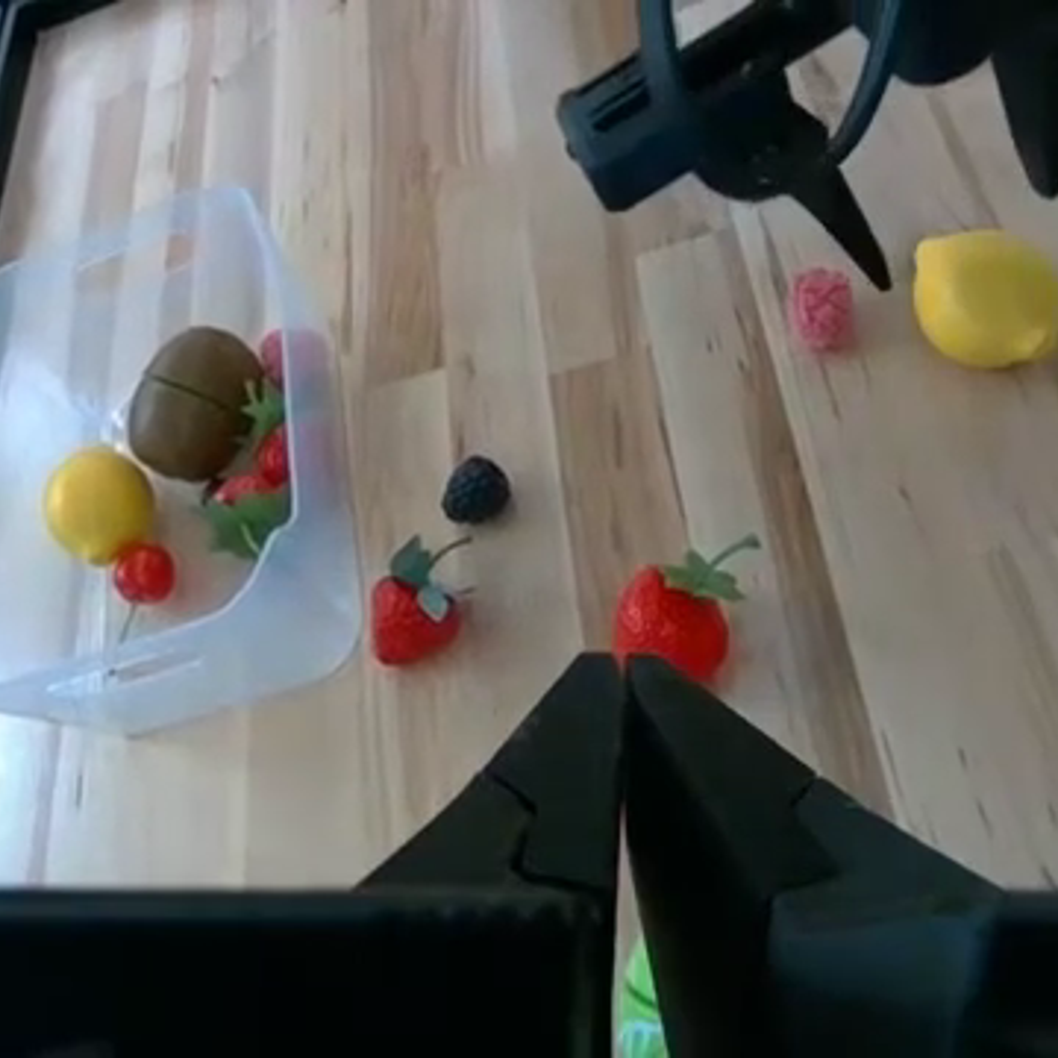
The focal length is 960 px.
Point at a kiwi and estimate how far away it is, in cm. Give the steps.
Location: (192, 398)
Opposite edges: (175, 476), (212, 328)
Size in the image = √((212 - 175)² + (476 - 328)²) = 153 px
Physical size ≈ 6.3 cm
Depth = focal length · physical size / size in the image = 960 · 6.3 / 153 = 39.5 cm
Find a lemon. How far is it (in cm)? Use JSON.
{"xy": [98, 504], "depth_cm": 38.2}
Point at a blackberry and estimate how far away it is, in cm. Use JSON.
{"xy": [477, 489], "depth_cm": 34.9}
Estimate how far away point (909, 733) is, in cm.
28.5
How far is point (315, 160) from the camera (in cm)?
48.1
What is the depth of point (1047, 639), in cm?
28.4
